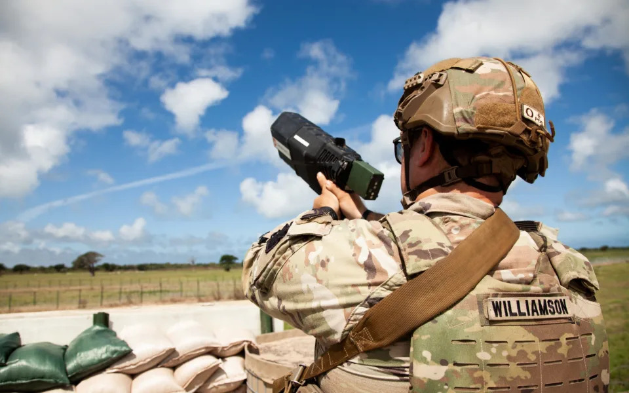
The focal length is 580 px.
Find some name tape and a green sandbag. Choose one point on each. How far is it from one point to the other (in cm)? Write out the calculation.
Name tape: pixel (527, 308), depth ~ 95.4 cm
Green sandbag: pixel (93, 352), depth ~ 262.1 cm
Gap in the image plane ~ 144.0 cm
Depth gap = 262.1 - 95.4 = 166.7 cm
Total distance = sqrt(gap in the image plane**2 + depth gap**2) = sqrt(144.0**2 + 166.7**2) = 220.3 cm
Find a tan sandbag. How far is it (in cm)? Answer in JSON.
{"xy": [142, 349], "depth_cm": 275.1}
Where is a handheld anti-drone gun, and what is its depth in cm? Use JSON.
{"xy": [323, 156], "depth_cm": 145.1}
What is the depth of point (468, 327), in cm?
92.9
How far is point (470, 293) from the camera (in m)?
0.940
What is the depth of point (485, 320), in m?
0.934
